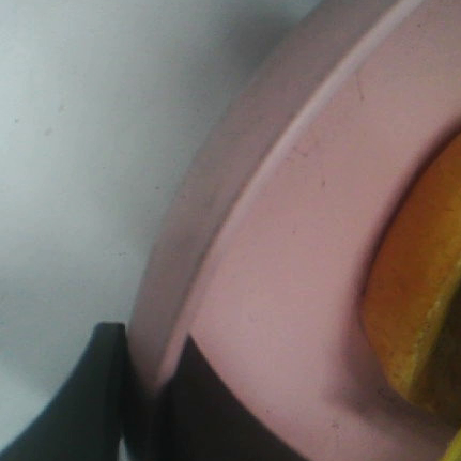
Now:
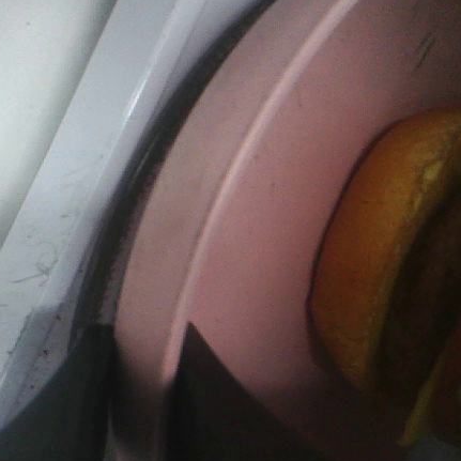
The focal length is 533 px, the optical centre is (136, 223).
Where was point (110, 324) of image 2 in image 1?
on the gripper
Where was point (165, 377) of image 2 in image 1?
moved
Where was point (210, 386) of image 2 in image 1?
on the gripper
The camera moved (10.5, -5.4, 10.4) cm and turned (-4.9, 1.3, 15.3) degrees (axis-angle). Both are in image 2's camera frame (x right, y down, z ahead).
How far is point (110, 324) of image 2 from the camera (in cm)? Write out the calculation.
Match in image 1: it moves with the camera, so can't triangulate
Estimated depth ≈ 11.6 cm
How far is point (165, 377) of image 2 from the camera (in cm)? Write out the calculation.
Match in image 1: it moved, so can't triangulate
Estimated depth ≈ 9.2 cm
